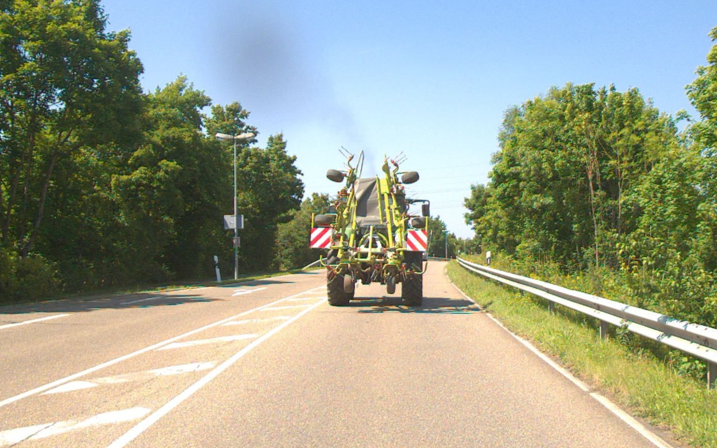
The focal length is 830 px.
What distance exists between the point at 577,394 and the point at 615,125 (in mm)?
28953

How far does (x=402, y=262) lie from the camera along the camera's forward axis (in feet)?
59.2

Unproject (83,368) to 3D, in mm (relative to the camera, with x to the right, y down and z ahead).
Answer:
(-3236, 1630, 10011)

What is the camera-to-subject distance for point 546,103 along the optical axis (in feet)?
141

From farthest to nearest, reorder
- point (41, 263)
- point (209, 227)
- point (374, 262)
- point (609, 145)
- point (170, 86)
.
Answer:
1. point (209, 227)
2. point (170, 86)
3. point (609, 145)
4. point (41, 263)
5. point (374, 262)

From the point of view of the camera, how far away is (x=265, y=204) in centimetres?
6028

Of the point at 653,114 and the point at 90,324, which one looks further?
the point at 653,114

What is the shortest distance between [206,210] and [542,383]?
39.9 meters

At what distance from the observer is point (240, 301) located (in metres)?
21.5

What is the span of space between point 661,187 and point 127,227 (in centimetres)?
2454

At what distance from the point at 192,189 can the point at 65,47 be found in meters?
17.4

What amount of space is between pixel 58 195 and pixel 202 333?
76.2 ft

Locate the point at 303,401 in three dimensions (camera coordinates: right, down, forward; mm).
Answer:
(-523, 1612, 7953)

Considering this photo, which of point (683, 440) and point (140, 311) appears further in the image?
point (140, 311)

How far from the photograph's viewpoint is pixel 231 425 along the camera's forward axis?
22.7ft

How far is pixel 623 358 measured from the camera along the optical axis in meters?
9.92

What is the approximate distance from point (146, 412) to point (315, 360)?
141 inches

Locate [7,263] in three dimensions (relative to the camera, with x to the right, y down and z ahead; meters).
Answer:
(-11.62, 1.25, 28.36)

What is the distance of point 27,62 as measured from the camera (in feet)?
112

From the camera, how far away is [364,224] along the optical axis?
56.9 feet

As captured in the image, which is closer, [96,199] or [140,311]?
[140,311]

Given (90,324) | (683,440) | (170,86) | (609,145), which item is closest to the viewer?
(683,440)

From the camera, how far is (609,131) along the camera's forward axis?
34552 millimetres
